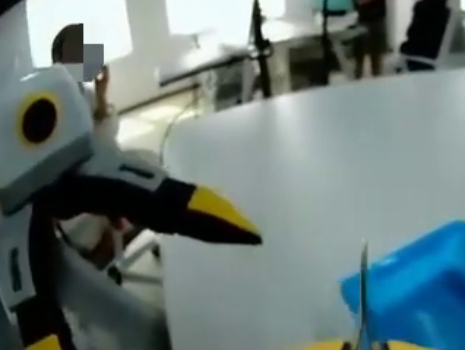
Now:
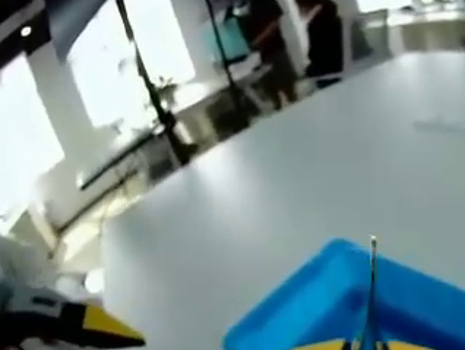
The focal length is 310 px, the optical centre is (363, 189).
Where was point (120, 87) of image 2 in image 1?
[207, 3]
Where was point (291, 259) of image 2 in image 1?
[389, 224]
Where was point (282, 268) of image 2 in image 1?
[379, 230]
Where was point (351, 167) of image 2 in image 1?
[453, 157]
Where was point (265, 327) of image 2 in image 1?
[377, 283]
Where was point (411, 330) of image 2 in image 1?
out of view
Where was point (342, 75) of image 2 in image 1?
[436, 63]
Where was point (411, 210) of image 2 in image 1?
out of view
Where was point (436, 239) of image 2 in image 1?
out of view
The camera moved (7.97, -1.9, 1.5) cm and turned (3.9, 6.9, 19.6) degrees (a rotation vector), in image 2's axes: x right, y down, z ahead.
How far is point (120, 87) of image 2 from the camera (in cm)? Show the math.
Same point in image 1: (207, 3)
Lens distortion: too large to triangulate
Depth by eye ≈ 272.3 cm
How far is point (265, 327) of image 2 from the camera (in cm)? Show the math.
Same point in image 1: (377, 283)
Lens distortion: too large to triangulate
Depth by eye ≈ 20.0 cm
